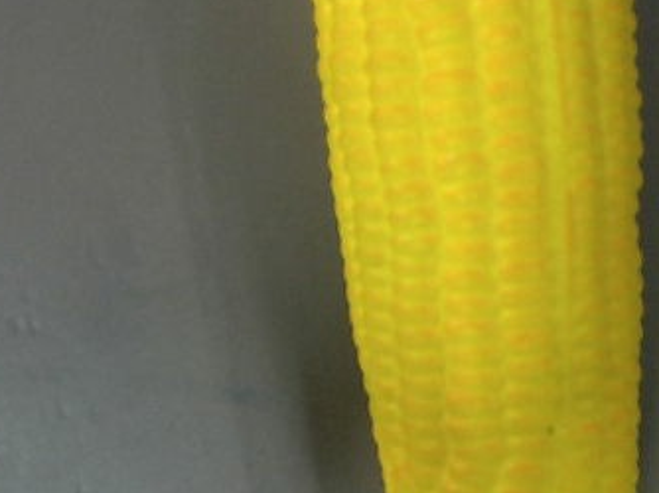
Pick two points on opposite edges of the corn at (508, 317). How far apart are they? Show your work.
Actual size ~ 4.7 cm
Edge pixels: (354, 324), (640, 312)
Size in pixels = sqrt((640 - 354)**2 + (324 - 312)**2) = 286 px
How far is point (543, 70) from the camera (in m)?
0.132
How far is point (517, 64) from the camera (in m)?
0.131
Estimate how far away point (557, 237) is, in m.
0.136
